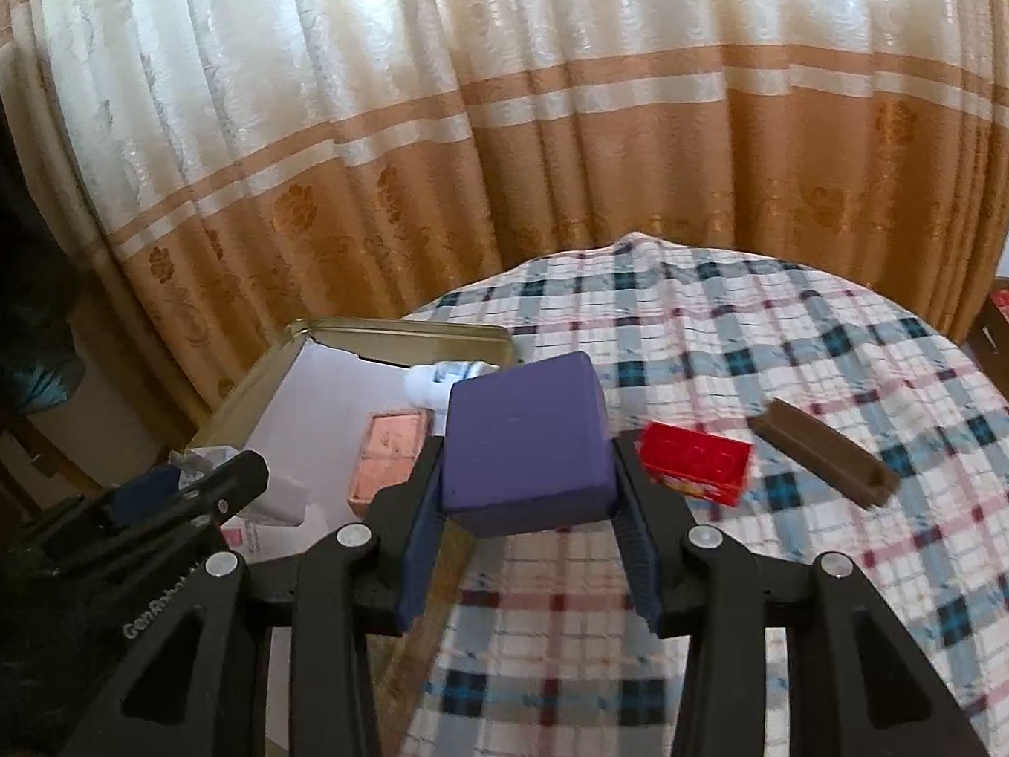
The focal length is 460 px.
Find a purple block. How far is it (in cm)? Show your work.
Pixel: (529, 457)
Edges: (444, 461), (608, 432)
Size in pixels = sqrt((608 - 444)^2 + (461 - 432)^2) = 167 px
True size ≈ 3.8 cm
Distance = focal length * true size / size in pixels = 460 * 3.8 / 167 = 10.5 cm
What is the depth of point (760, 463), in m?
0.233
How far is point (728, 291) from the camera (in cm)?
35.2
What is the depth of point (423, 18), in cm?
44.1
